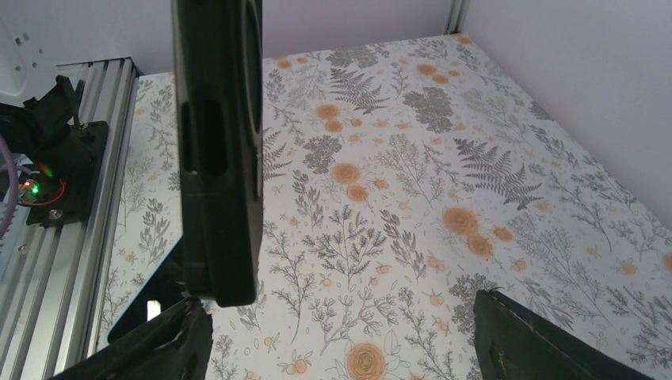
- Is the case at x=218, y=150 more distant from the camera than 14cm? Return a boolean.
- false
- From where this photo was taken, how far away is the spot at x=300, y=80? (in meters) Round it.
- 0.65m
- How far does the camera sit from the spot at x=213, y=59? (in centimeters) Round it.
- 8cm
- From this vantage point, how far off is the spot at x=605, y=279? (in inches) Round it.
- 16in
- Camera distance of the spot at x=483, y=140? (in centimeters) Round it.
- 55cm
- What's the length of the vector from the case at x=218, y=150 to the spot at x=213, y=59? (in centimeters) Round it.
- 2cm
